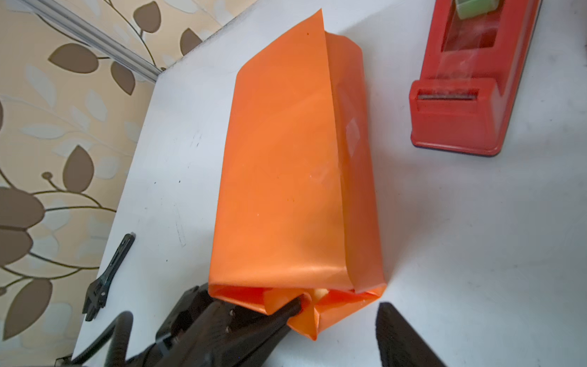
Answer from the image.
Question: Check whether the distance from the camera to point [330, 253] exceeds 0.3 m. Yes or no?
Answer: no

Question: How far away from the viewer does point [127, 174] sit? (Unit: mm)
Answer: Around 697 mm.

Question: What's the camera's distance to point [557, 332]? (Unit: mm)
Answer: That's 127 mm.

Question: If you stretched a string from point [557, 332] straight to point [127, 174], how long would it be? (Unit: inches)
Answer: About 33.6 in.

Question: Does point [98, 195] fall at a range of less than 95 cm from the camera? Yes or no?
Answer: yes

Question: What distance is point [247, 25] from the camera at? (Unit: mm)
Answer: Somewhere near 454 mm.

